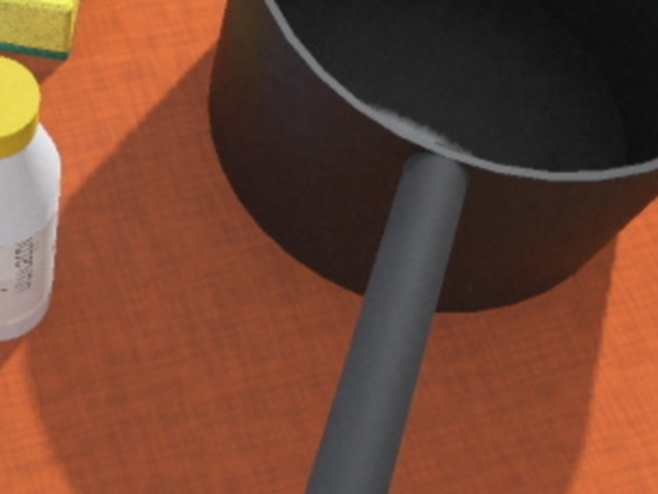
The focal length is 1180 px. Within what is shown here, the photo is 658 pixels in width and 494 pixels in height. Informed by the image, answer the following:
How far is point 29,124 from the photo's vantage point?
0.349 metres

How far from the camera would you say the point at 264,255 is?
1.659 ft

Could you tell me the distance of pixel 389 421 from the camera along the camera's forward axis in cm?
33.8

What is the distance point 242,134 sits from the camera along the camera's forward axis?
1.588ft

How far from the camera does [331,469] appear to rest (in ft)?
1.064

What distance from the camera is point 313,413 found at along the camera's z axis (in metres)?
0.478
